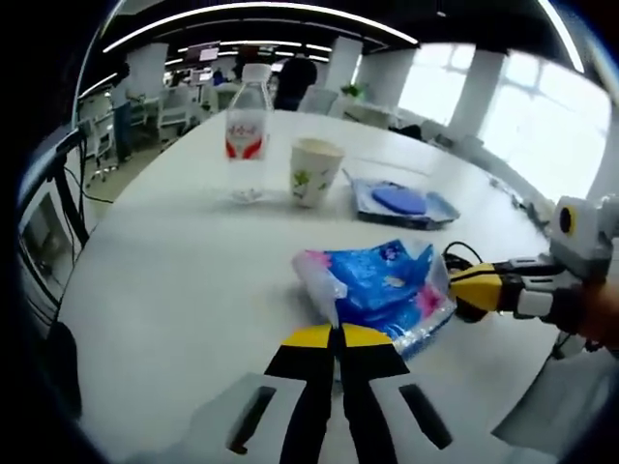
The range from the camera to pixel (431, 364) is 14.7 centimetres.
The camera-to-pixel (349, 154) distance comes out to 50.2 centimetres.
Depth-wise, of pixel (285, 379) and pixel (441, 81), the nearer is pixel (285, 379).
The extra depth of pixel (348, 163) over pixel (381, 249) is 26.7 centimetres.
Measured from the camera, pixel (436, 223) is 32.9 centimetres away.
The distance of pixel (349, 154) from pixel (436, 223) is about 29.4 centimetres.
